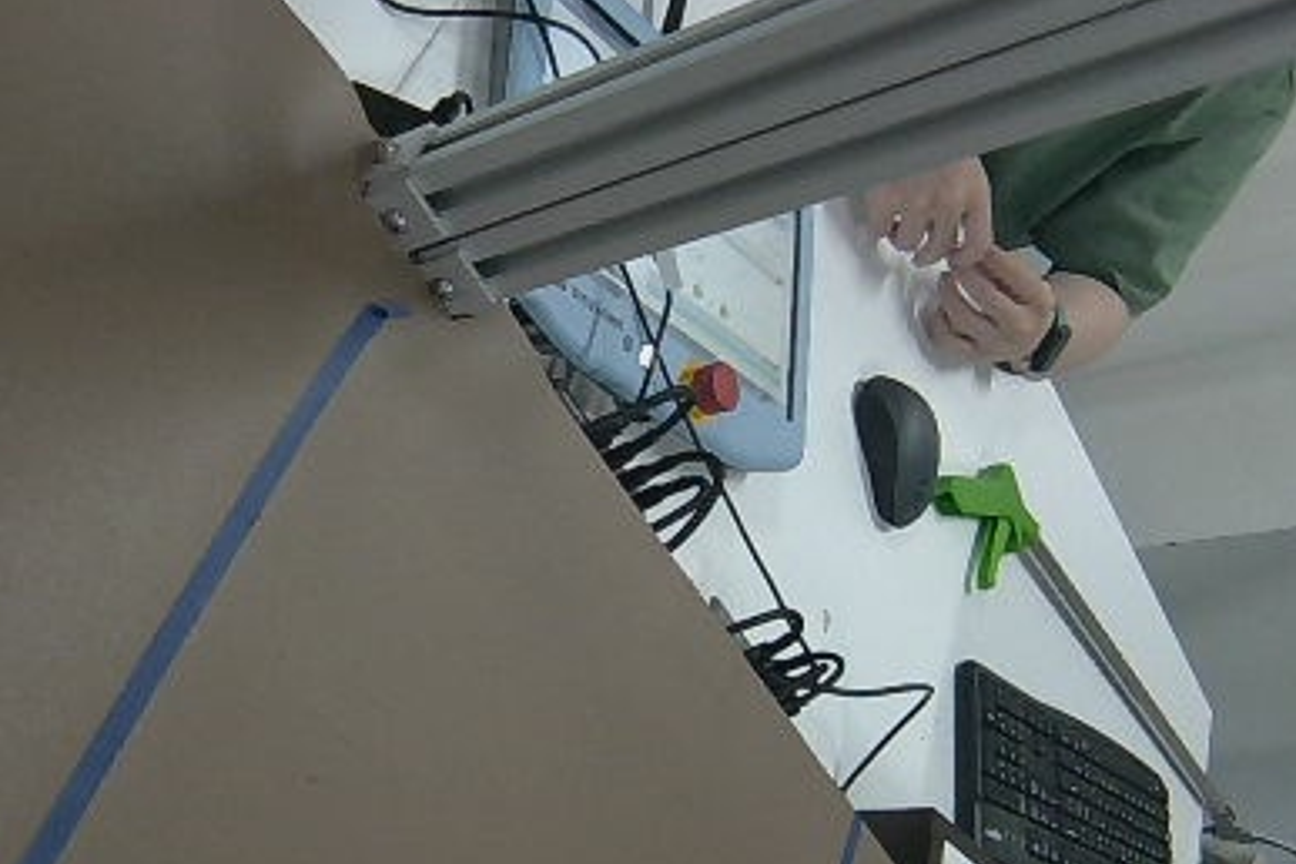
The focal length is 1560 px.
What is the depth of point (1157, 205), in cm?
134.9
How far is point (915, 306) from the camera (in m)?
1.21
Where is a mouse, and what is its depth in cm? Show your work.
Pixel: (899, 433)
Opposite edges: (885, 377), (916, 514)
Size in pixels = sqrt((916 - 885)**2 + (514 - 377)**2) = 140 px
Physical size ~ 10.0 cm
Depth = focal length * physical size / size in pixels = 1560 * 10.0 / 140 = 111.4 cm
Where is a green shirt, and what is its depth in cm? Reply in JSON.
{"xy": [1123, 192], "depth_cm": 135.0}
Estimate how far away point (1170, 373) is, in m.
2.48
